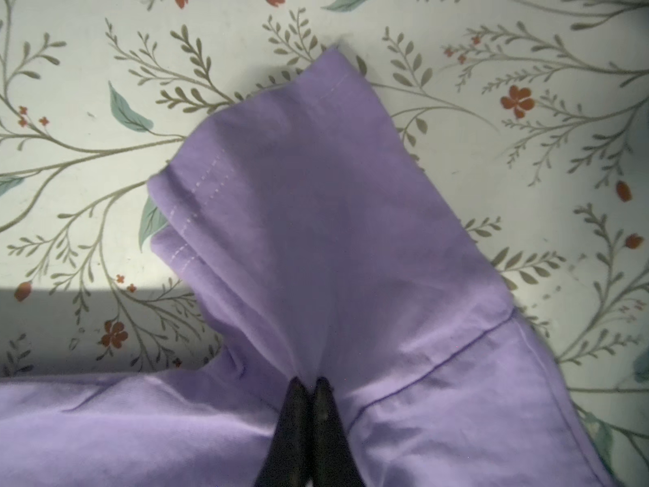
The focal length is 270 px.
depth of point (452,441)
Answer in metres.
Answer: Estimated at 0.135 metres.
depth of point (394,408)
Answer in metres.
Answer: Estimated at 0.133 metres.
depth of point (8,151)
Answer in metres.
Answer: Estimated at 0.122 metres.
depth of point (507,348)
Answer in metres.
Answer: Estimated at 0.135 metres.
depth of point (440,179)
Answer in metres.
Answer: Estimated at 0.133 metres.
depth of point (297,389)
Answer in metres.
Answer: Estimated at 0.085 metres.
